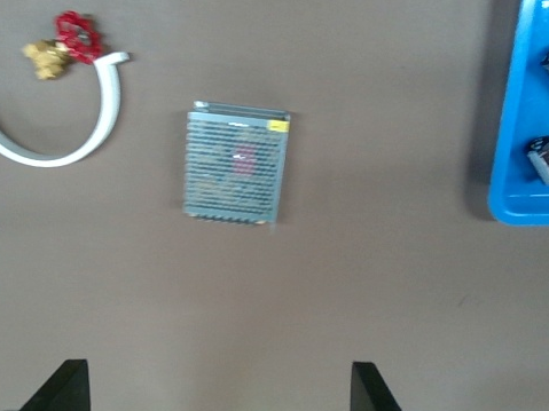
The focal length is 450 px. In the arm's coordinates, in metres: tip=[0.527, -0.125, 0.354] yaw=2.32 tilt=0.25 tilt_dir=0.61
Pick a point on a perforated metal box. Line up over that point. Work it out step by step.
Perforated metal box: pixel (237, 143)
Going straight down, the gripper lands at: (247, 177)
Offset right in the image ≈ -0.010 m
Offset up in the image ≈ 0.036 m
Image right, in the arm's axes = (cos(yaw), sin(yaw)) = (cos(2.32), sin(2.32)) = (-0.681, 0.732)
Image up, in the arm's axes = (-sin(yaw), cos(yaw)) = (-0.732, -0.681)
Move = offset right * image right + offset up * image up = -0.010 * (-0.681, 0.732) + 0.036 * (-0.732, -0.681) = (-0.020, -0.032) m
New position = tip + move = (0.527, -0.125) + (-0.020, -0.032) = (0.507, -0.157) m
Distance to move = sqrt((-0.020)^2 + (-0.032)^2) = 0.038 m
Lined up already (within 0.02 m)? 0.038 >= 0.02, so no
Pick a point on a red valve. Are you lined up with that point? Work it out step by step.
Red valve: pixel (77, 34)
Going straight down, the gripper lands at: (247, 177)
Offset right in the image ≈ -0.160 m
Offset up in the image ≈ 0.143 m
Image right, in the arm's axes = (cos(yaw), sin(yaw)) = (cos(2.32), sin(2.32)) = (-0.681, 0.732)
Image up, in the arm's axes = (-sin(yaw), cos(yaw)) = (-0.732, -0.681)
Move = offset right * image right + offset up * image up = -0.160 * (-0.681, 0.732) + 0.143 * (-0.732, -0.681) = (0.004, -0.215) m
New position = tip + move = (0.527, -0.125) + (0.004, -0.215) = (0.531, -0.340) m
Distance to move = sqrt(0.004^2 + (-0.215)^2) = 0.215 m
Lined up (within 0.02 m)? 0.215 >= 0.02, so no
